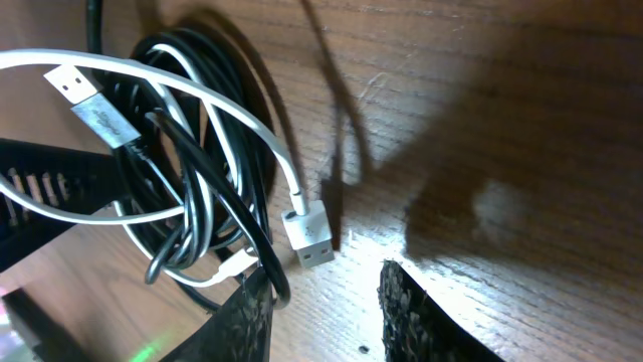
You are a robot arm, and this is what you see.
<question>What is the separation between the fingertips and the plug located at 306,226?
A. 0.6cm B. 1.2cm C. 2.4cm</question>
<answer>C. 2.4cm</answer>
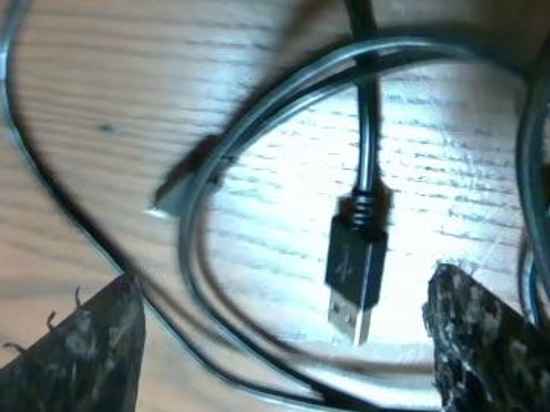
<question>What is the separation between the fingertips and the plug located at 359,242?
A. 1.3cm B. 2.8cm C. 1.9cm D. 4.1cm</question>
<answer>D. 4.1cm</answer>
